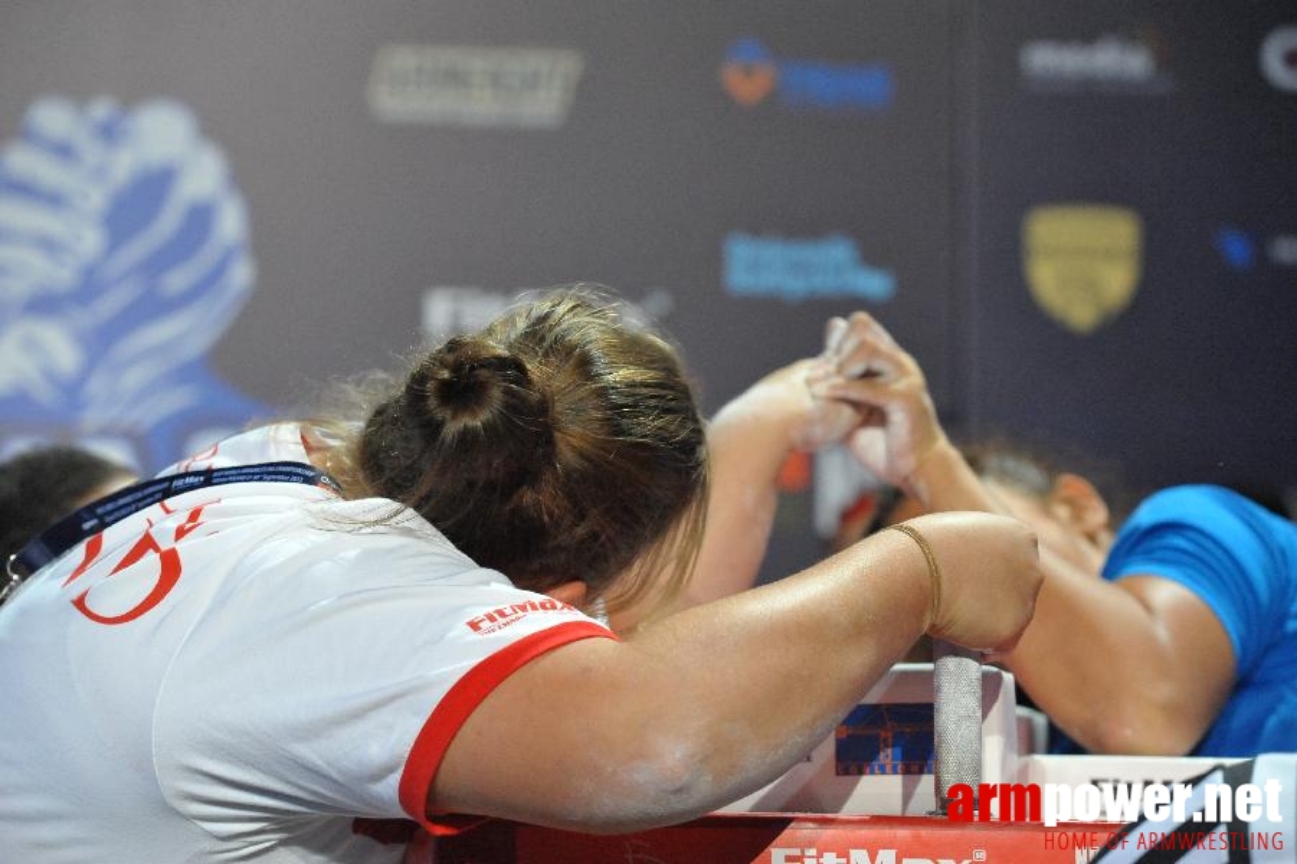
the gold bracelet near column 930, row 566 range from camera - 47 in.
